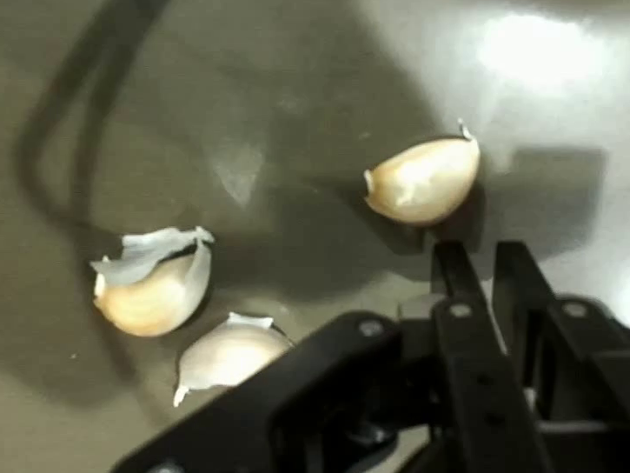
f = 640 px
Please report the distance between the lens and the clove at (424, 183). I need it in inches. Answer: 6.4in
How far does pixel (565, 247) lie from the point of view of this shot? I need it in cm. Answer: 17.7cm
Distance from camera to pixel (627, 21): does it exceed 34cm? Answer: no
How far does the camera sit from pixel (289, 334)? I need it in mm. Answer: 193mm
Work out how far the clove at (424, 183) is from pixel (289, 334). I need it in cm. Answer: 6.3cm
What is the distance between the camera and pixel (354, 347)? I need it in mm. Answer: 114mm
